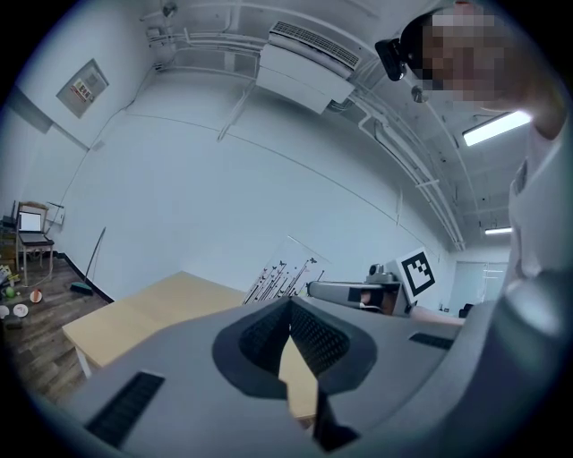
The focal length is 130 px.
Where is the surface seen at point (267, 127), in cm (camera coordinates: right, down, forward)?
(-22.4, -113.1, 129.0)

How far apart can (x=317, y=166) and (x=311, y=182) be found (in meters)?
0.220

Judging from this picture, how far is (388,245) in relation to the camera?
1.630m

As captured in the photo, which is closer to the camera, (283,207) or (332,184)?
(283,207)

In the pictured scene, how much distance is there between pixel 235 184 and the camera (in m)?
1.134

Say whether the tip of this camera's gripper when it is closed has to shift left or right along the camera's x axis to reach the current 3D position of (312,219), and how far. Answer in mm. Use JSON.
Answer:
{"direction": "right", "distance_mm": 235}

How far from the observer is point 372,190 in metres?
1.618

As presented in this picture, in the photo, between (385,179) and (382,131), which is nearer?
(382,131)

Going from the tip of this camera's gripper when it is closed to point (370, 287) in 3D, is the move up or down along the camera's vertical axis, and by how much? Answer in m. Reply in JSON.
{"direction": "down", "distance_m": 0.032}

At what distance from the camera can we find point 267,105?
4.369ft

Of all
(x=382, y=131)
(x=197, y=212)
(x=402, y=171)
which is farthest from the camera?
(x=402, y=171)

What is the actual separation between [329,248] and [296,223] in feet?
1.410

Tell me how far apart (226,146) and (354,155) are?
1.590m

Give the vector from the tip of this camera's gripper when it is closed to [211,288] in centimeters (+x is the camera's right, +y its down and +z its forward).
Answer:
(-57.8, 39.9, 78.3)

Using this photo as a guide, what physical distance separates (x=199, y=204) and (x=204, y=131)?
78.4cm

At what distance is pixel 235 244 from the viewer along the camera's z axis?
1.100 metres

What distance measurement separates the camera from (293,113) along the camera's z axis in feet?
4.604

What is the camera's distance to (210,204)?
106.4 centimetres

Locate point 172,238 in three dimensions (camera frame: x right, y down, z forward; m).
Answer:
(-0.980, 0.083, 0.947)

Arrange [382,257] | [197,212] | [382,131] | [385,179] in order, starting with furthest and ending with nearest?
[385,179] → [382,257] → [382,131] → [197,212]

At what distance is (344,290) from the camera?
17.9 cm

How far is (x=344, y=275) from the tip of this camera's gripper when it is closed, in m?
1.484

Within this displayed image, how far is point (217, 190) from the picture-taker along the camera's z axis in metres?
1.086

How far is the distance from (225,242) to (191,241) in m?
0.296

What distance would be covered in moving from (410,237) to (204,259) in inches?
115.07

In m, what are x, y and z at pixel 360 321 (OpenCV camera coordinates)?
(0.044, 0.056, 0.066)

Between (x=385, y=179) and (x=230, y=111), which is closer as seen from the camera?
(x=230, y=111)
